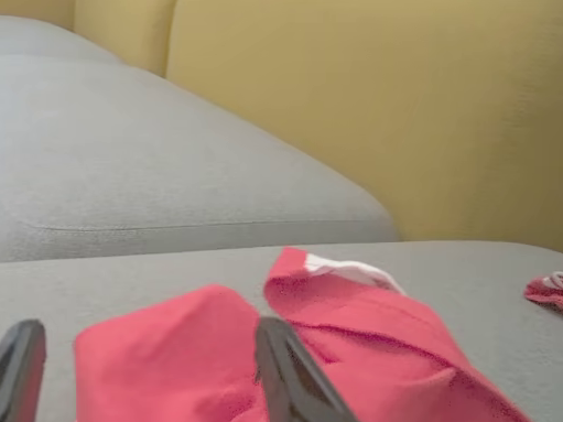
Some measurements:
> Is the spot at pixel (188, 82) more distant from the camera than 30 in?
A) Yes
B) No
A
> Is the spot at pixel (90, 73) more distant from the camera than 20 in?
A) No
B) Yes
B
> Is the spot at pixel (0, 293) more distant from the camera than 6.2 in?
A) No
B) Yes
B
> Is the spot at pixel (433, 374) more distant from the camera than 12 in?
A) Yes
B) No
B
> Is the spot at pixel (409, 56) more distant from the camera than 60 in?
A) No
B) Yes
A
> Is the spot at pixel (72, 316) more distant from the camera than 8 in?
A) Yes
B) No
A
